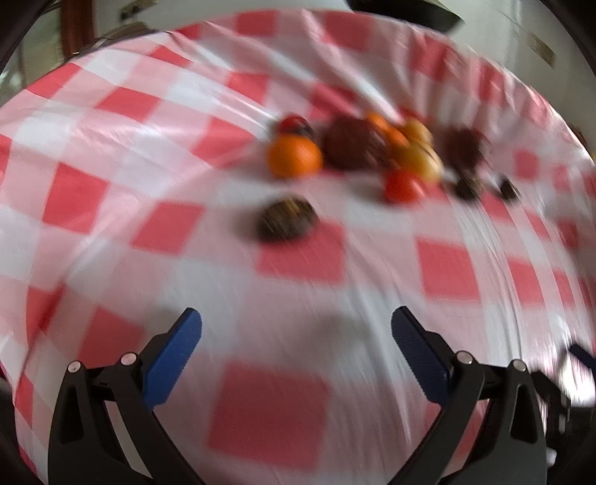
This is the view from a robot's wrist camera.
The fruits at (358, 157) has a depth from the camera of 0.186 m.
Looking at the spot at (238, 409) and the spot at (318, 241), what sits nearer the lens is the spot at (238, 409).
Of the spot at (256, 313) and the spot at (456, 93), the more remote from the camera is the spot at (456, 93).
